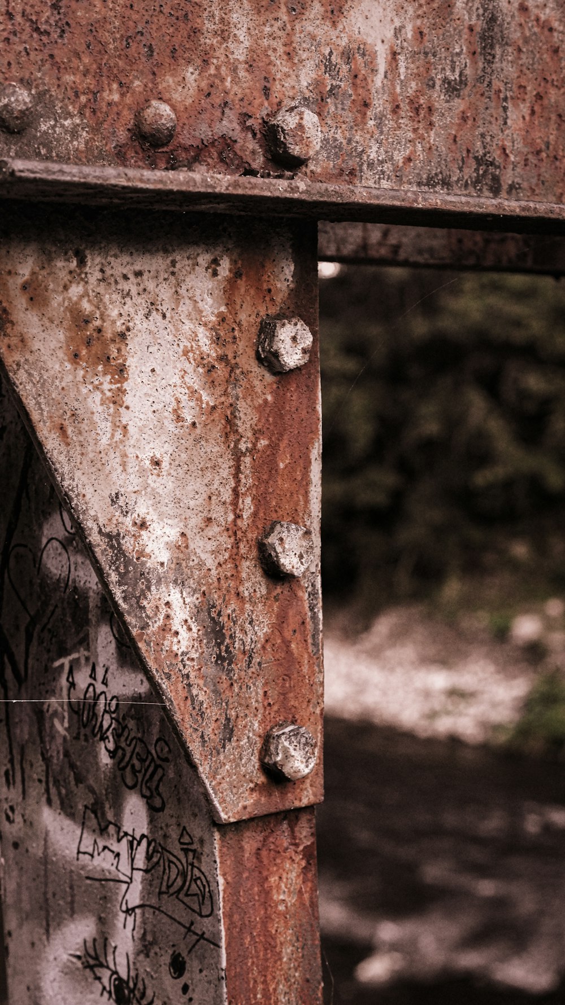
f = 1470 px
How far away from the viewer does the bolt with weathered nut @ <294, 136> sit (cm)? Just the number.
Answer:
86.7
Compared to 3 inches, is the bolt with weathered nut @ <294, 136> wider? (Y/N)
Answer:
N.
